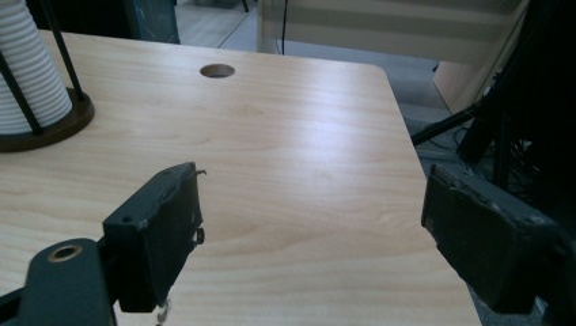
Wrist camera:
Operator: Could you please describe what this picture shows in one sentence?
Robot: Two dark gripper fingers are open above a light wood-grain tabletop, with a stack of white ridged items in a dark holder on the left.
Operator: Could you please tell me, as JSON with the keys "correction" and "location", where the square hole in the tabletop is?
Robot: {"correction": "the hole is round, not square", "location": "near the far edge of the tabletop"}
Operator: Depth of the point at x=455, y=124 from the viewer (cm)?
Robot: 133.9 cm
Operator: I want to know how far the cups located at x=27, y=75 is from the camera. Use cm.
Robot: 25.0 cm
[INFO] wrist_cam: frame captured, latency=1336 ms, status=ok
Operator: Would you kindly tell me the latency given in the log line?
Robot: 1336 ms
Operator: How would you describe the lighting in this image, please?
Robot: Rather dim, with a soft glare
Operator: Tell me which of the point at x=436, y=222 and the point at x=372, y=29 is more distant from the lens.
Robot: the point at x=372, y=29
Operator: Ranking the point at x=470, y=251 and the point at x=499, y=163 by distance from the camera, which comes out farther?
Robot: the point at x=499, y=163
